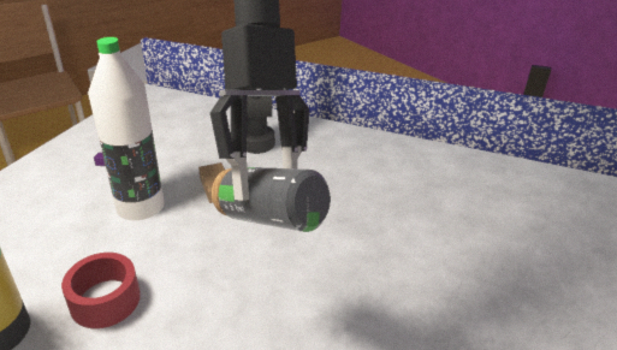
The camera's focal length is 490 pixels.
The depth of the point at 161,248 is 77.9 cm.
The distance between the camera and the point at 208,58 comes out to 122.8 cm.
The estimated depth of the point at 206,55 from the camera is 122.6 cm.
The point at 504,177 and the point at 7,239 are 91.0 cm apart.
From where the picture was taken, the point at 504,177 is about 98.5 cm away.
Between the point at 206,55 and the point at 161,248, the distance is 61.9 cm.
